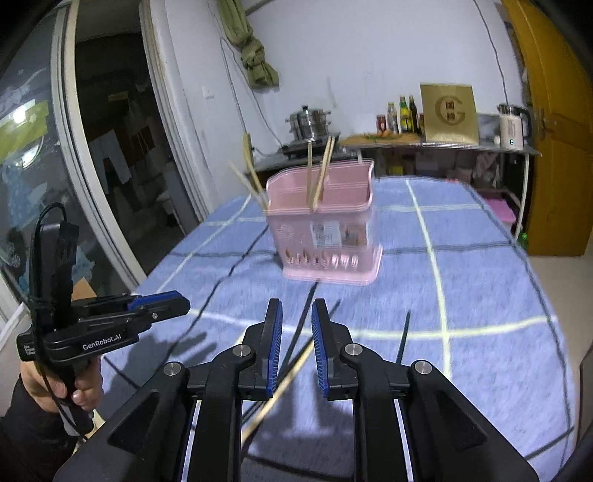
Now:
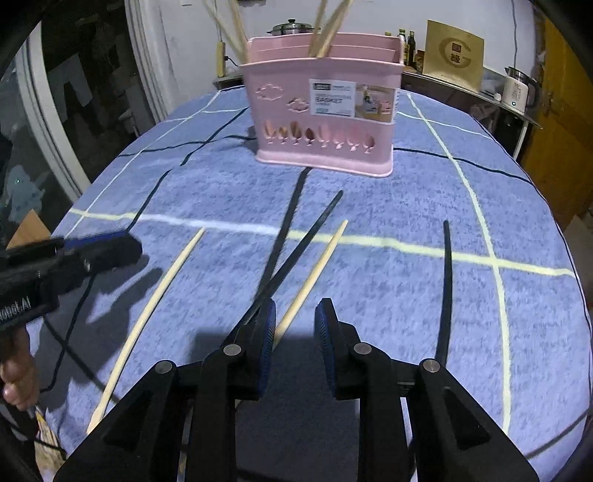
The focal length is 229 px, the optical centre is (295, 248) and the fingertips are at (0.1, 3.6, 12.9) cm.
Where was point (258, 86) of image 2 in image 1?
[278, 226]
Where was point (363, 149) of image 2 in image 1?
[351, 267]
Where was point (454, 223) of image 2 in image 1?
[415, 311]
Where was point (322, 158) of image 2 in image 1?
[326, 273]
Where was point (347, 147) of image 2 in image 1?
[341, 266]
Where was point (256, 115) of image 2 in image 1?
[278, 245]
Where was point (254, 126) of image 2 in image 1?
[278, 252]
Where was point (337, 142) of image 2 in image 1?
[334, 263]
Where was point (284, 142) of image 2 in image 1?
[300, 263]
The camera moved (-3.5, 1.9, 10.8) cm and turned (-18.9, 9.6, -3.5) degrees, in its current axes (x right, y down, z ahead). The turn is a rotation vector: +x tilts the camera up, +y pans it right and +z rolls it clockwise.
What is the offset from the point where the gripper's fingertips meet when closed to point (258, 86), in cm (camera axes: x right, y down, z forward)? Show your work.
Same point in image 1: (278, 226)
Lens distortion: too large to triangulate
Estimated depth ~ 16.7 cm
Right of the camera ~ -3.3 cm
Down from the camera ~ -14.7 cm
From the fingertips = (right, down, depth) - fingertips = (-3.3, -14.7, 16.7) - (0.1, 3.6, 12.9) = (-3.4, -18.3, 3.8) cm
Is that point where the fingertips would close? no
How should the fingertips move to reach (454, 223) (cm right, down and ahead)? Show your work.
Same point in image 1: (415, 311)
Lens distortion: too large to triangulate
Estimated depth ~ 15.3 cm
Right of the camera ~ 13.0 cm
Down from the camera ~ -2.1 cm
From the fingertips = (right, down, depth) - fingertips = (13.0, -2.1, 15.3) - (0.1, 3.6, 12.9) = (12.9, -5.7, 2.4) cm
Is that point where the fingertips would close? no
